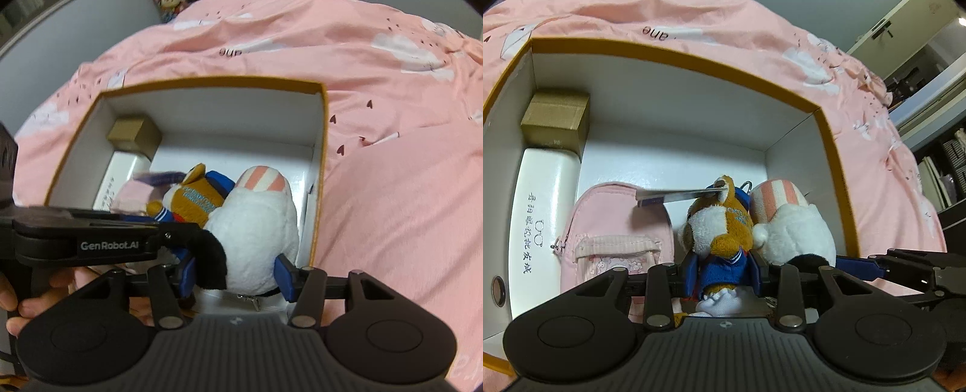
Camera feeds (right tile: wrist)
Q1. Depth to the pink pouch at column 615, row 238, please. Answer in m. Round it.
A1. roughly 0.14m

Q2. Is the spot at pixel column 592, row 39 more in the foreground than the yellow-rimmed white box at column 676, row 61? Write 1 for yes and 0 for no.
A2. 1

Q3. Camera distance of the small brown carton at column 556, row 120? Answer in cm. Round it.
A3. roughly 14cm

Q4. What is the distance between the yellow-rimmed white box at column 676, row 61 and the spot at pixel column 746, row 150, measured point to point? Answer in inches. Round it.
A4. roughly 6in

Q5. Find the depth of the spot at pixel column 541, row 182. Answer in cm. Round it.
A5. roughly 14cm

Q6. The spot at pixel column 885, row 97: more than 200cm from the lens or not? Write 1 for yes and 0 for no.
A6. 0

